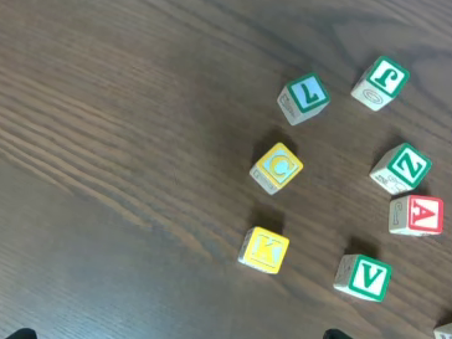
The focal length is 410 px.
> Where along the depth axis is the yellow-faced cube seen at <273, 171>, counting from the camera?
It's roughly 33.5 centimetres from the lens.
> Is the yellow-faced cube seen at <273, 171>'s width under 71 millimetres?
Yes.
